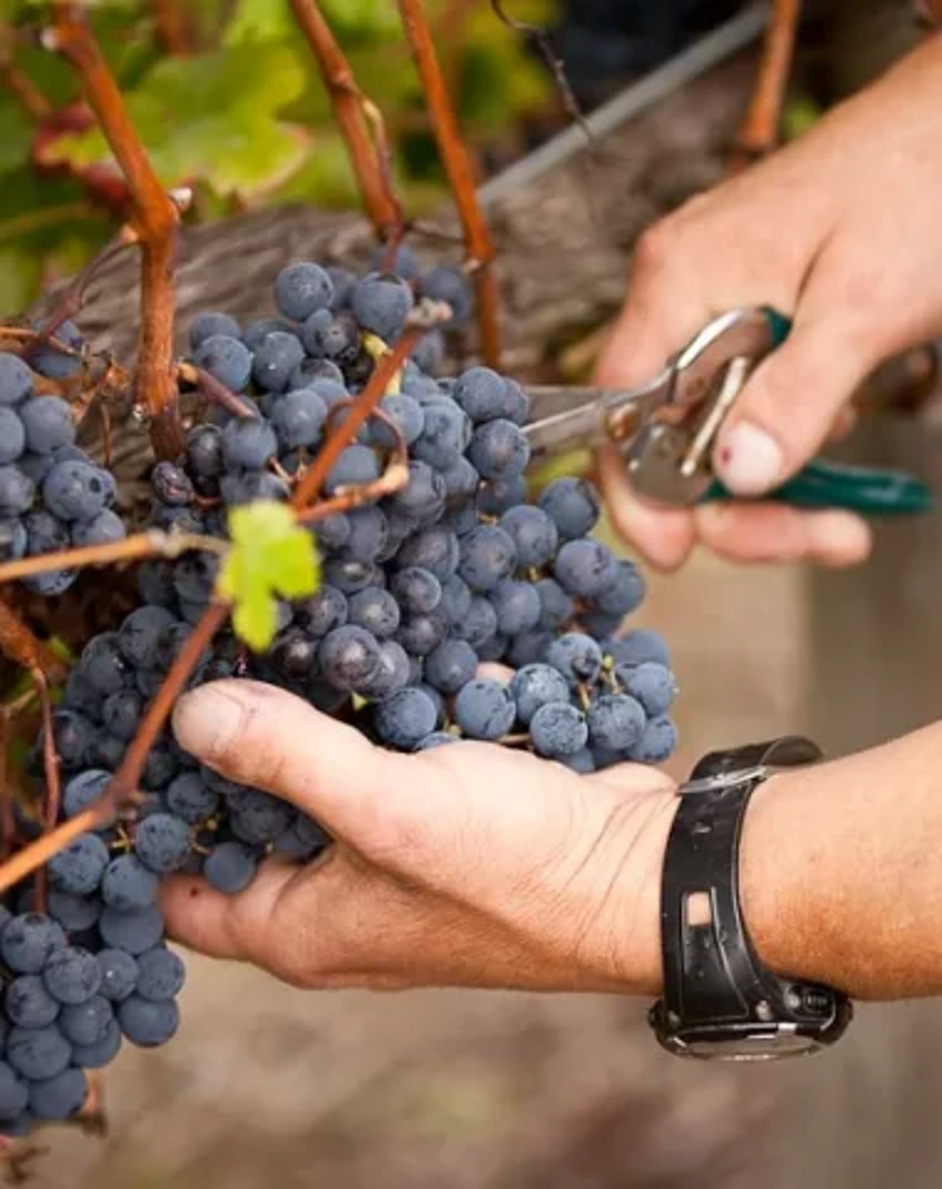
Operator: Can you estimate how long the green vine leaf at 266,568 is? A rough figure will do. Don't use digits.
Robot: three centimetres
